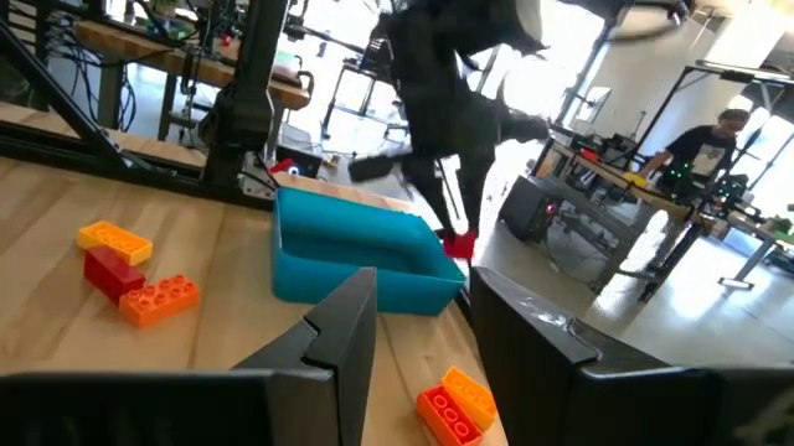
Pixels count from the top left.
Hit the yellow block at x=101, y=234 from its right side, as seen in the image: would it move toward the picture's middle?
no
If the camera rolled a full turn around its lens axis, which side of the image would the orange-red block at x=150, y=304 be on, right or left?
left
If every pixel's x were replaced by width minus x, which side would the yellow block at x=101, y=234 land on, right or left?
right
